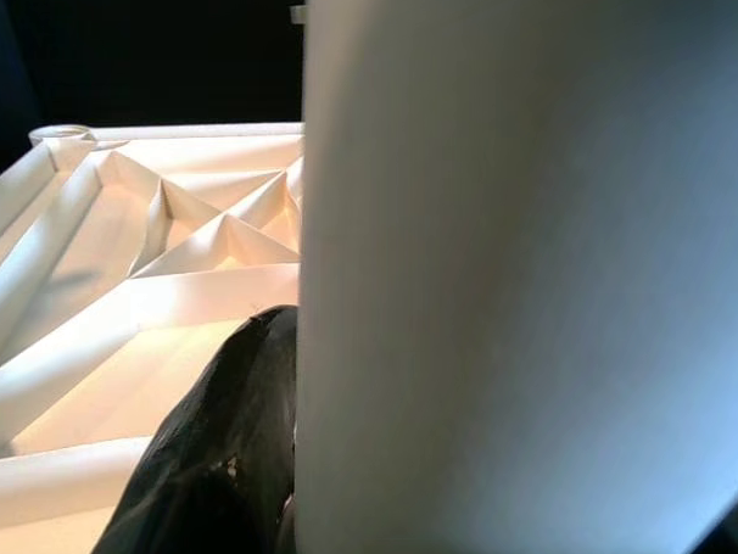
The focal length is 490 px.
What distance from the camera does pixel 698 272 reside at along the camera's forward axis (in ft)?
0.158

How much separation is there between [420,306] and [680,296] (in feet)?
0.086

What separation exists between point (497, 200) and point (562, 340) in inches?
0.65

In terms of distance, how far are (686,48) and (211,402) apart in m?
0.064

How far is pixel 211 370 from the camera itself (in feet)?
0.228

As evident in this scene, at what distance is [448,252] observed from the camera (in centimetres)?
5.2

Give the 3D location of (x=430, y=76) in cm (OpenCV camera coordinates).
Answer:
(0.6, -2.0, 4.8)

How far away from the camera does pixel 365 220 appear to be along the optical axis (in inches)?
2.22

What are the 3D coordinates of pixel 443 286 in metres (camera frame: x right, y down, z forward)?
(0.008, 0.001, 0.053)

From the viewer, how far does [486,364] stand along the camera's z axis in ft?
0.178

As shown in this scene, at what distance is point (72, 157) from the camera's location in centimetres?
42.1

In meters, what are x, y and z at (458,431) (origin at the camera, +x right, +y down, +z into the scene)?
(0.010, 0.018, 0.058)

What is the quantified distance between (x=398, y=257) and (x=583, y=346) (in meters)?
0.022

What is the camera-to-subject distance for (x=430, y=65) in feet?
0.155

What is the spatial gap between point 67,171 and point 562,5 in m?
0.474

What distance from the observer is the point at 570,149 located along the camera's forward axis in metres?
0.045

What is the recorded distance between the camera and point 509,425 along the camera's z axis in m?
0.056
